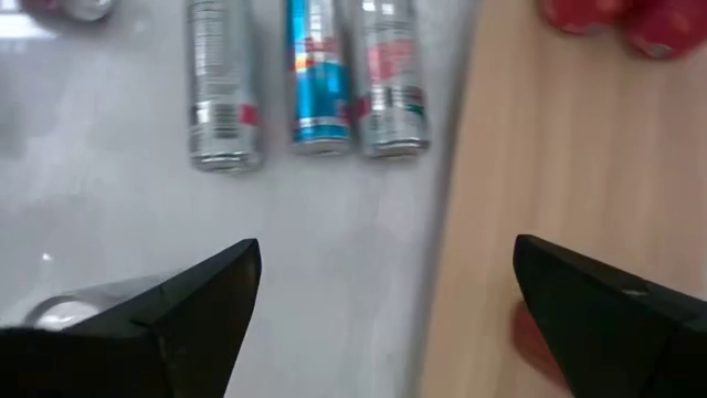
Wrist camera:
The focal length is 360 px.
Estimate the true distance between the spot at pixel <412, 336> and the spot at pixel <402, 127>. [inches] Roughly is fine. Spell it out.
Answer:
Seven inches.
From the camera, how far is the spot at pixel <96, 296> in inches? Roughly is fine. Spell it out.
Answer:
Eight inches.
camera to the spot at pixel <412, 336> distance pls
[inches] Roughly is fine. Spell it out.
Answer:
Twelve inches.
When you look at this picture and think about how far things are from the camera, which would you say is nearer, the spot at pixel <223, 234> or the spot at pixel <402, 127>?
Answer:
The spot at pixel <402, 127>.
